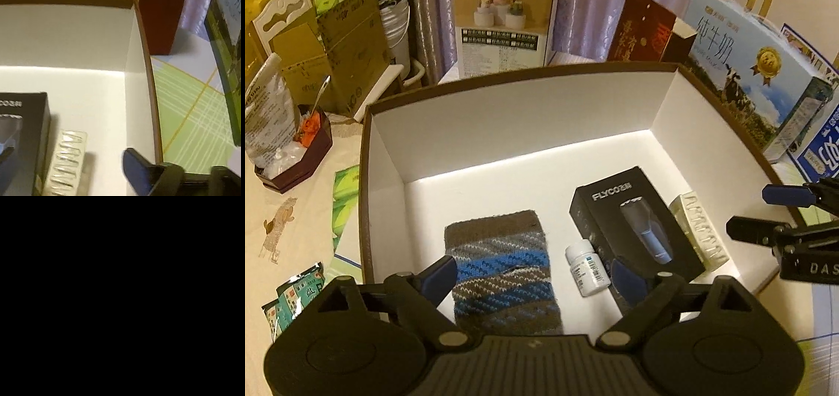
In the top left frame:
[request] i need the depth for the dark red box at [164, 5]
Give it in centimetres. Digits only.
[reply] 32
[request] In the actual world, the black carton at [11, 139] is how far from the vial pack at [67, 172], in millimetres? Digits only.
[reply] 64
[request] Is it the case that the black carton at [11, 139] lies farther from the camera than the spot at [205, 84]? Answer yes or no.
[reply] No
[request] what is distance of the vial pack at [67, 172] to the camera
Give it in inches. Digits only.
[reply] 8
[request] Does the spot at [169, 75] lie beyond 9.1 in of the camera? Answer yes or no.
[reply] Yes
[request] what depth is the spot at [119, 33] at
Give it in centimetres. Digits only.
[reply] 30
